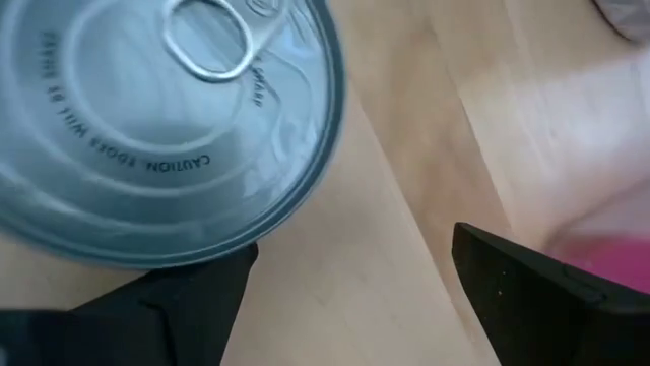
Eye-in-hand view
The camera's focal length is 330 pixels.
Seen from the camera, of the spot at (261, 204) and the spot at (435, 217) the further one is the spot at (435, 217).
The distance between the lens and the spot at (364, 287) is 12.4 cm.
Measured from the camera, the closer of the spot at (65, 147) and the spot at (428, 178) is the spot at (65, 147).
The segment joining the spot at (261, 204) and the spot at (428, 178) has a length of 8.2 cm.
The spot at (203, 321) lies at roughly 7.4 cm from the camera.
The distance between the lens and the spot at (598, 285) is 6.4 cm.
